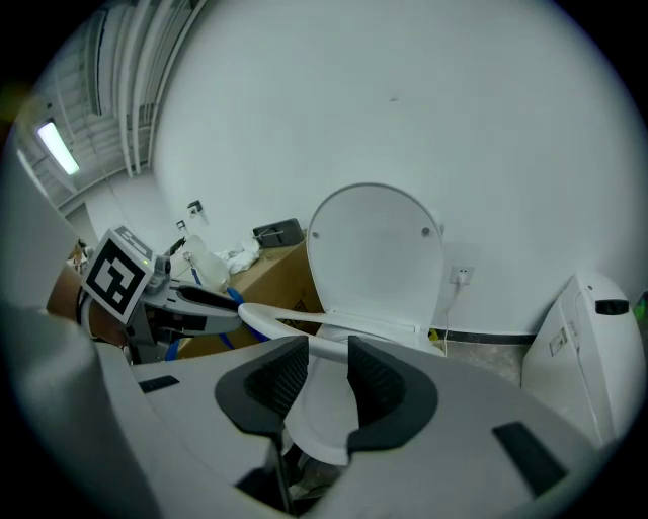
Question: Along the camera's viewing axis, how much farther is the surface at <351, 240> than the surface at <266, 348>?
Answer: 30.1 cm

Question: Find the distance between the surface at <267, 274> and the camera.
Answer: 47.8 cm

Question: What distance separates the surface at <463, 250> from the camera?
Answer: 44.4 cm

